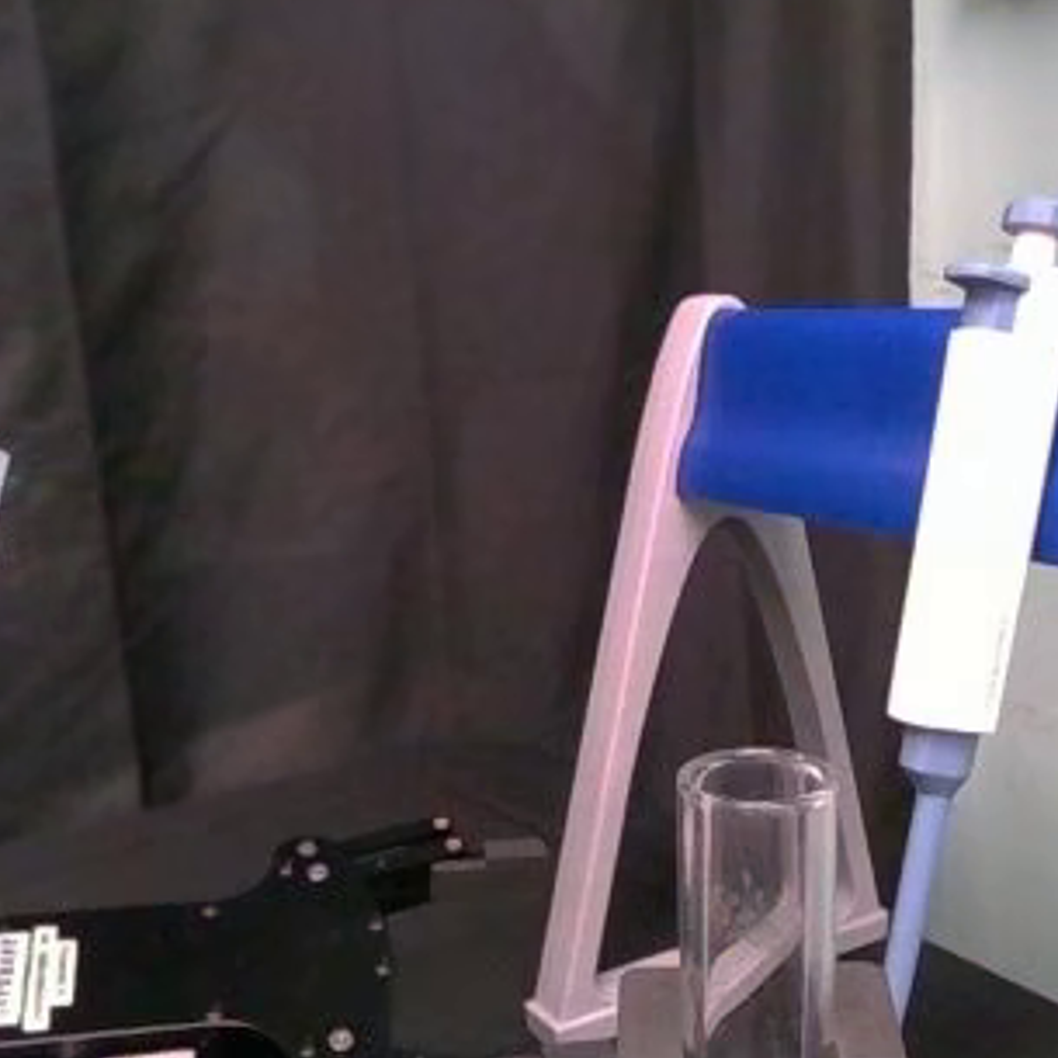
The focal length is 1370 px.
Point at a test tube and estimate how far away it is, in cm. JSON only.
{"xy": [757, 809], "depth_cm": 13.7}
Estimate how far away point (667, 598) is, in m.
0.510
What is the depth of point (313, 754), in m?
0.824
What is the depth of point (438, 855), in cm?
39.7
